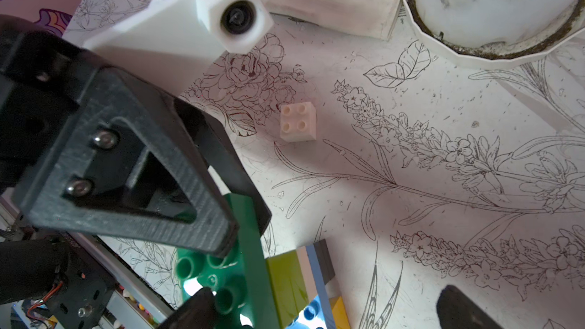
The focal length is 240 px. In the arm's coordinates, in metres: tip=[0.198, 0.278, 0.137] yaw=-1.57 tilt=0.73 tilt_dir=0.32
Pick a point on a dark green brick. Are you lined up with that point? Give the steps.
Dark green brick: pixel (245, 281)
Spot straight below the gripper: (366, 257)
Error right in the image ≈ -0.031 m
Error up in the image ≈ 0.007 m, after correcting for the viewing angle (in raw pixels, the point is below the landing spot)
Image right, in the arm's axes = (cos(yaw), sin(yaw)) = (cos(-1.57), sin(-1.57)) = (0.001, -1.000)
Image up, in the arm's axes = (-sin(yaw), cos(yaw)) = (1.000, 0.001)
Move = error right * image right + error up * image up = -0.031 * (0.001, -1.000) + 0.007 * (1.000, 0.001) = (0.007, 0.031) m
Goal = tip + move = (0.198, 0.278) + (0.007, 0.031) = (0.205, 0.309) m
Length of the move = sqrt(0.007^2 + 0.031^2) = 0.032 m
Lined up (within 0.02 m)? 0.032 >= 0.02, so no
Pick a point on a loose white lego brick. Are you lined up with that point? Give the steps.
Loose white lego brick: pixel (298, 121)
Spot straight below the gripper: (366, 257)
Error right in the image ≈ -0.059 m
Error up in the image ≈ 0.119 m
Image right, in the arm's axes = (cos(yaw), sin(yaw)) = (cos(-1.57), sin(-1.57)) = (0.001, -1.000)
Image up, in the arm's axes = (-sin(yaw), cos(yaw)) = (1.000, 0.001)
Move = error right * image right + error up * image up = -0.059 * (0.001, -1.000) + 0.119 * (1.000, 0.001) = (0.119, 0.059) m
Goal = tip + move = (0.198, 0.278) + (0.119, 0.059) = (0.317, 0.337) m
Length of the move = sqrt(0.119^2 + 0.059^2) = 0.133 m
Lined up (within 0.02 m)? 0.133 >= 0.02, so no
